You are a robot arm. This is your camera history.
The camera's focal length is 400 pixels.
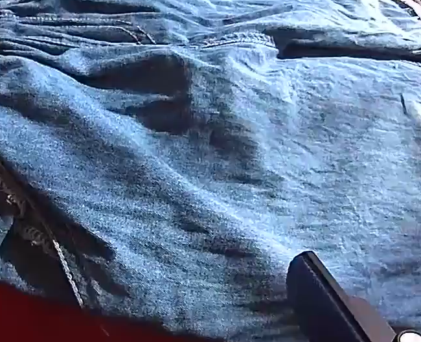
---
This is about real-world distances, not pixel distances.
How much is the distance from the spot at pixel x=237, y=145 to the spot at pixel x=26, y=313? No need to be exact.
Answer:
I'd say 128 mm.
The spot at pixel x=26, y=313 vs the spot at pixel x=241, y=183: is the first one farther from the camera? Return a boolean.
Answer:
false
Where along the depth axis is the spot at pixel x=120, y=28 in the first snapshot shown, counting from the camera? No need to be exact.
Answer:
222 mm or so.
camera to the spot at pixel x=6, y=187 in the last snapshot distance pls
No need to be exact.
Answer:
Roughly 148 mm from the viewpoint.
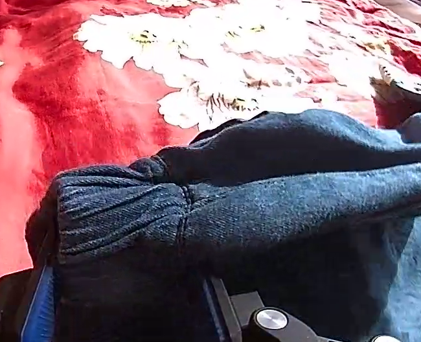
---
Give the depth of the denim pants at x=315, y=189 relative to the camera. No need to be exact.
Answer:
Estimated at 124 mm.
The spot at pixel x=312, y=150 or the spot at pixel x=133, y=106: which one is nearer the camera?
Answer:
The spot at pixel x=312, y=150 is in front.
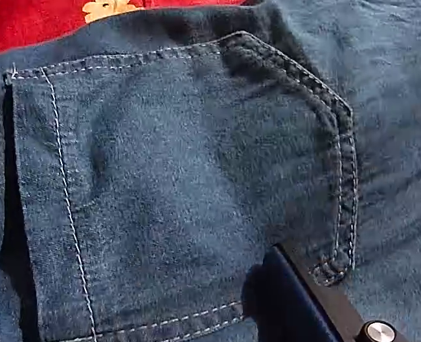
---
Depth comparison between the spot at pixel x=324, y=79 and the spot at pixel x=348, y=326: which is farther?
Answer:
The spot at pixel x=324, y=79 is the farther one.
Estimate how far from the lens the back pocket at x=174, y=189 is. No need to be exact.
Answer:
The camera is 123 mm from the back pocket at x=174, y=189.
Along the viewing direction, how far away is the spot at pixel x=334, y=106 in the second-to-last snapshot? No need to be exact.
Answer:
Its depth is about 371 mm.
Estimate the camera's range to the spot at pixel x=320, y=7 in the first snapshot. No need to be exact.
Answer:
I'd estimate 295 mm.
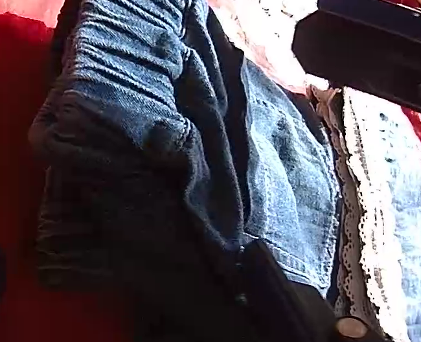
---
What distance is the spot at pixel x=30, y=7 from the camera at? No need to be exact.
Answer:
The camera is 151 mm from the spot at pixel x=30, y=7.
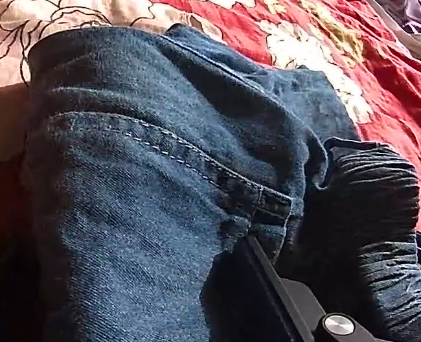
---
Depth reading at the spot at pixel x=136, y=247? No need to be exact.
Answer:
That's 92 mm.
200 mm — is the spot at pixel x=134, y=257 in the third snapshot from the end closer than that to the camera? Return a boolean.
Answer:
true
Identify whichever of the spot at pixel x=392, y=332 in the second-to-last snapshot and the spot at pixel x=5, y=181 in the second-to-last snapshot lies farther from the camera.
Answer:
The spot at pixel x=392, y=332 in the second-to-last snapshot is further.
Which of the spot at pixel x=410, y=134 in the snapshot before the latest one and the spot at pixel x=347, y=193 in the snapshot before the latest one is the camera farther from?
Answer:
My answer is the spot at pixel x=410, y=134 in the snapshot before the latest one.
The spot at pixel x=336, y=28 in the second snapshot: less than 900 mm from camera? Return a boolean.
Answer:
true
